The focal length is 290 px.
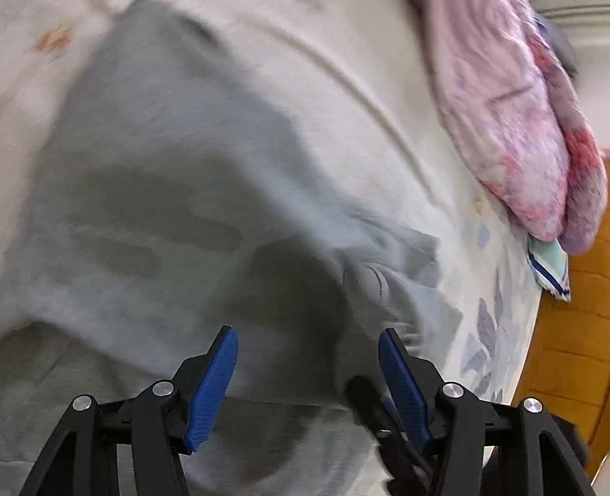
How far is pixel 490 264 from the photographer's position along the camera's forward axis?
53.8 cm

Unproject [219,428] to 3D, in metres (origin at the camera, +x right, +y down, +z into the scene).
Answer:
(-0.073, 0.151, 0.203)

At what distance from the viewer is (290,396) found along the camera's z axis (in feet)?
0.772

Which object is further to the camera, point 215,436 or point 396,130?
point 396,130

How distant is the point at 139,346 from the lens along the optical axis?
6.82 inches

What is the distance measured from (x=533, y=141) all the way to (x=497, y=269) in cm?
30.9

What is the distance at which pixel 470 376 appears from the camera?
529 mm

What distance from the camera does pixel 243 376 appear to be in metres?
0.214

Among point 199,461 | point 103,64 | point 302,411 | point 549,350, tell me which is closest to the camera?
point 103,64

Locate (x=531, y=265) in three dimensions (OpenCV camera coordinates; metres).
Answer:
(0.784, 0.051, 0.783)

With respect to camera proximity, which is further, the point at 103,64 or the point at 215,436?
the point at 215,436

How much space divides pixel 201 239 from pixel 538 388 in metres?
1.257

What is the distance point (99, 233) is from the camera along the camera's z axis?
0.158m

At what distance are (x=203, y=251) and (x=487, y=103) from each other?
49.0 cm

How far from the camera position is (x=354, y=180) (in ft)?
0.982

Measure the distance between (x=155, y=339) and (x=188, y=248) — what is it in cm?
7.0

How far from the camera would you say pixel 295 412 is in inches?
9.53

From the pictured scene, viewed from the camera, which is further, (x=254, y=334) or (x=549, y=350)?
(x=549, y=350)

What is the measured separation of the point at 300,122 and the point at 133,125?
15.1 cm

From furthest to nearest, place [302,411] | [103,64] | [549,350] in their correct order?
[549,350] > [302,411] > [103,64]

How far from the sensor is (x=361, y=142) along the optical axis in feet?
0.989

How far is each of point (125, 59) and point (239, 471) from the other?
371mm

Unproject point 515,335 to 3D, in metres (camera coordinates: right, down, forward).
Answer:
(0.694, 0.284, 0.740)
